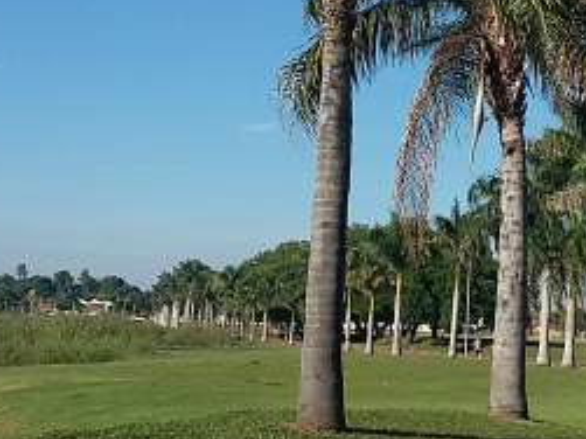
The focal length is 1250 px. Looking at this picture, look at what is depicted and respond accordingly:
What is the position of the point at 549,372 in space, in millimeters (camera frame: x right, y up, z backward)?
(9606, -5721, -46206)

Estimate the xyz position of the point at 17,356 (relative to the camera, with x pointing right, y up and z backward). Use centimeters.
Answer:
(-1281, -637, -5933)

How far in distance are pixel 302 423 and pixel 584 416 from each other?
1445 centimetres

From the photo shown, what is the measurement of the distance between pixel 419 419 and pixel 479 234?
53613 mm

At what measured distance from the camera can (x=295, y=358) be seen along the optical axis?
5959cm

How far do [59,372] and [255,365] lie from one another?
25.5 feet

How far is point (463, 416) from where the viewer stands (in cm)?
1703

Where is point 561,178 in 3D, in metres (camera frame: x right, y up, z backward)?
(11.45, 1.74, -52.59)

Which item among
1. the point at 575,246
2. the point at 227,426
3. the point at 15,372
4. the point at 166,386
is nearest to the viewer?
the point at 227,426

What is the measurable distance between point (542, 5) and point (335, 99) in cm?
443

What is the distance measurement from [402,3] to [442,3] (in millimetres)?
596

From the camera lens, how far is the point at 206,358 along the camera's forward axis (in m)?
59.6

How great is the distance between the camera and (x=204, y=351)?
77929 mm

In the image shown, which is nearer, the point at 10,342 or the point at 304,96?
the point at 304,96

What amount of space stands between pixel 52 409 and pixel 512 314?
44.6 feet

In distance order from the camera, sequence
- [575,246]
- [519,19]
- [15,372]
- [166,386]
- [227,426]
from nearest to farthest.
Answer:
[227,426] < [519,19] < [166,386] < [15,372] < [575,246]

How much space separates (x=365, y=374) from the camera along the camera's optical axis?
142 feet

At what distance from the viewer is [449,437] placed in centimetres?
1387

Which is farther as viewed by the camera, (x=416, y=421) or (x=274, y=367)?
(x=274, y=367)

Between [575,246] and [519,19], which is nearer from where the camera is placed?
[519,19]

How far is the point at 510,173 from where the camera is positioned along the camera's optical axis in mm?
18212

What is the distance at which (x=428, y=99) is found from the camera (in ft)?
59.6

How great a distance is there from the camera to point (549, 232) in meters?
57.9
